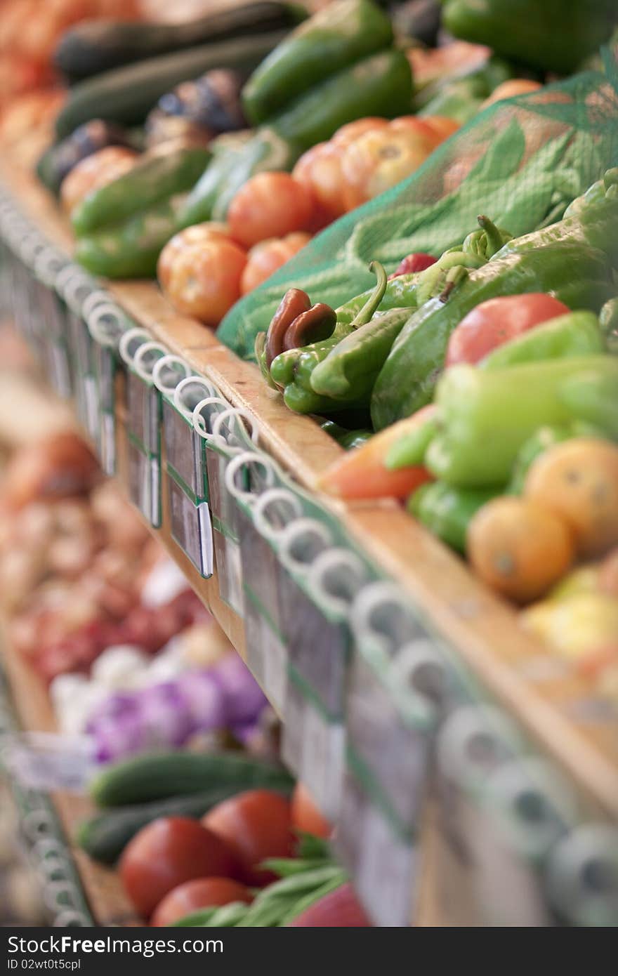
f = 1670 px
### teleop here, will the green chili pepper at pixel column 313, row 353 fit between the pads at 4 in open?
yep

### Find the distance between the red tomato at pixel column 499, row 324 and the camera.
About 27.9 in from the camera.

